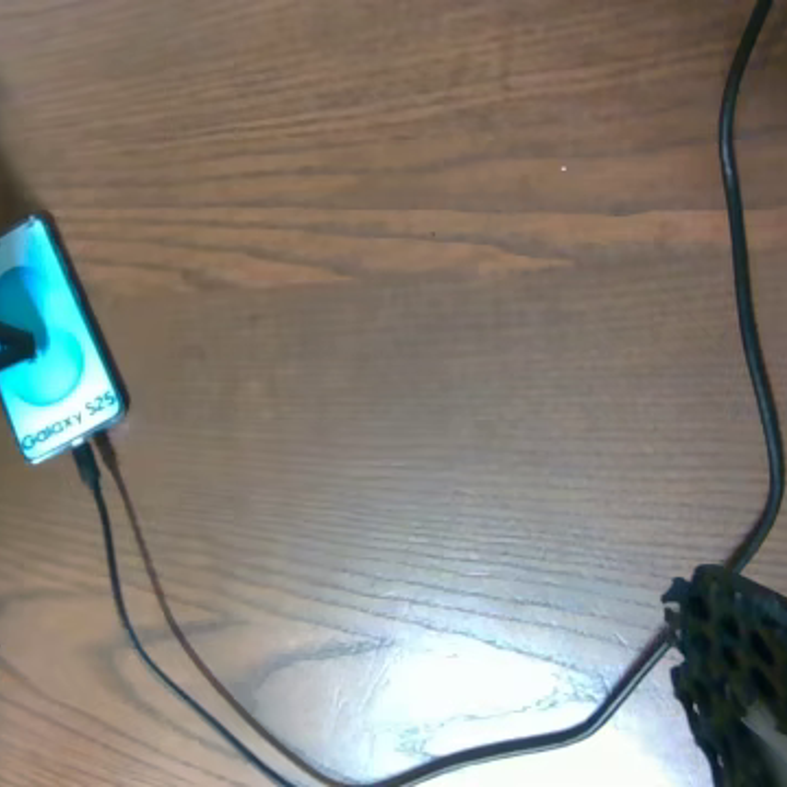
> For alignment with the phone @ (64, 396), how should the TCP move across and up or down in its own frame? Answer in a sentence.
The gripper should go 5.6 inches to the left and 4.4 inches down.
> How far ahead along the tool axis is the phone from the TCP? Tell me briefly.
Around 12.5 inches to go.
